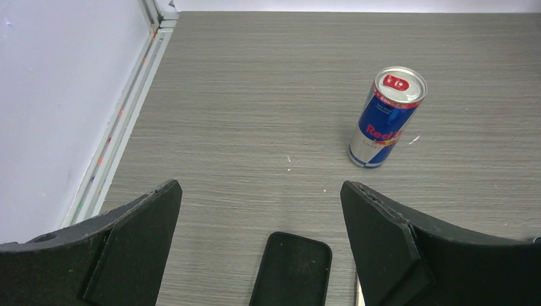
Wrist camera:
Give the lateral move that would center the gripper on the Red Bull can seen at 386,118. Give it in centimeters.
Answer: 12.6 to the right
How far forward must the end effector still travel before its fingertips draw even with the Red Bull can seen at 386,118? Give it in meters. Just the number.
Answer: 0.131
